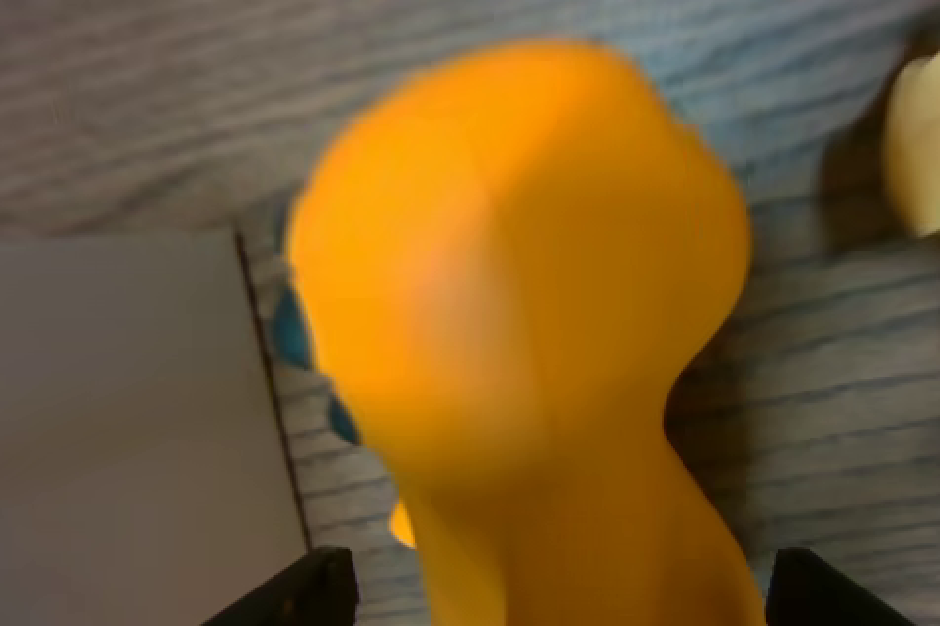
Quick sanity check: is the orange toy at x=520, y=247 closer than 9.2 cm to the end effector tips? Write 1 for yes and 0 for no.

1

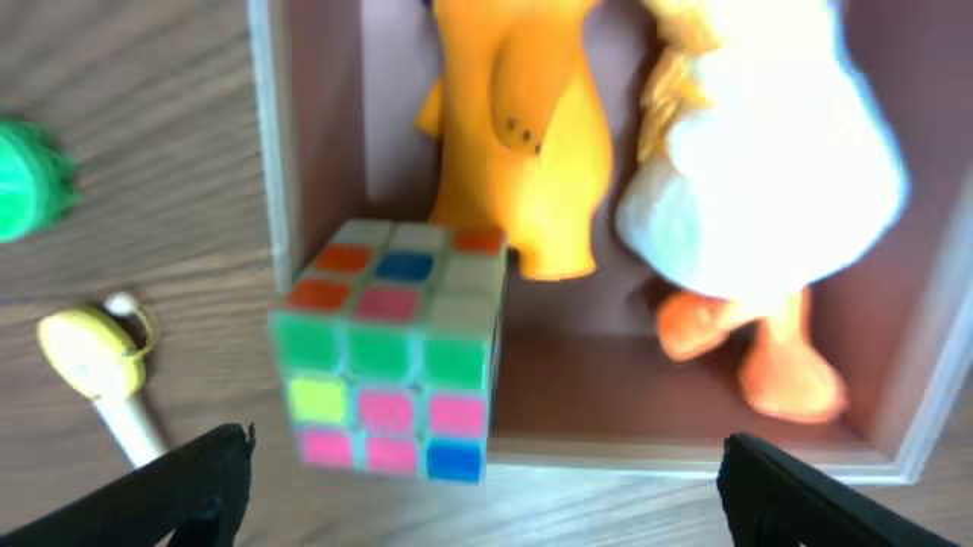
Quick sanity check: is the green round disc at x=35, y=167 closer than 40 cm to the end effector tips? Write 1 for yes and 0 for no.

1

